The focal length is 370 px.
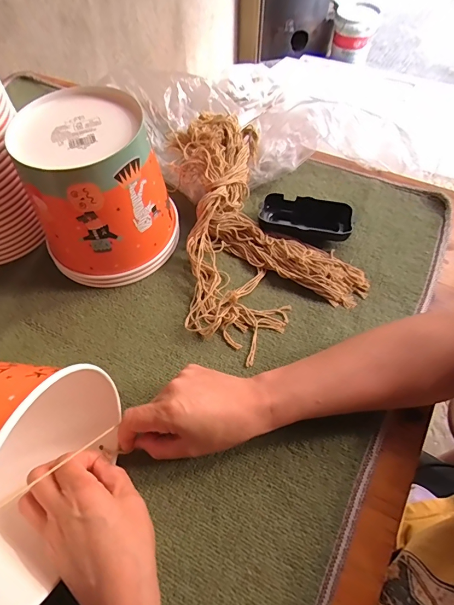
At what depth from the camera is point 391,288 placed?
430 mm

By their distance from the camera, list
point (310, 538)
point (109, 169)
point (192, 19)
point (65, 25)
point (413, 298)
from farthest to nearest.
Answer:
1. point (192, 19)
2. point (65, 25)
3. point (413, 298)
4. point (109, 169)
5. point (310, 538)

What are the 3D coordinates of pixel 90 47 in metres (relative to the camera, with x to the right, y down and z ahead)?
(-0.326, -0.601, 0.878)

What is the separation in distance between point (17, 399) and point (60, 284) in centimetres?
24.6

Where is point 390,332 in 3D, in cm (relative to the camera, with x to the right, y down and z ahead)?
(14.9, 2.9, 34.6)

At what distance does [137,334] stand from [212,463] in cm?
15.7

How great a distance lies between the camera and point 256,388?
1.054 ft

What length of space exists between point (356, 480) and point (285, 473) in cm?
6.1

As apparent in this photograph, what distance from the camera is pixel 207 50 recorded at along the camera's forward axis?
52.23 inches

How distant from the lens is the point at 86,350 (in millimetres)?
385

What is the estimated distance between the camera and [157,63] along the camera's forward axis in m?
1.098

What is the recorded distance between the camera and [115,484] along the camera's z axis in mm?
279

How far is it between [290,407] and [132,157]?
27.0cm

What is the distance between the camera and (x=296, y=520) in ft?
0.999

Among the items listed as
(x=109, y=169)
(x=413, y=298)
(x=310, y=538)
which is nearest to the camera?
(x=310, y=538)

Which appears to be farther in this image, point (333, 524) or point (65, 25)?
point (65, 25)

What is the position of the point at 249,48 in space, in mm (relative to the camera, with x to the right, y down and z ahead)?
(80, -979, 1480)

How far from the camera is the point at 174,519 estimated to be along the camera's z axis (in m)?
0.302

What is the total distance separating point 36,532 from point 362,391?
0.935ft

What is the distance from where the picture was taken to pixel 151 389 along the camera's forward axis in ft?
1.191

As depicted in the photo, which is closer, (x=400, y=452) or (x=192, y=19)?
(x=400, y=452)

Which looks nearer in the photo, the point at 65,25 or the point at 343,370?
the point at 343,370

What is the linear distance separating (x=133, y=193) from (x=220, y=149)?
172mm
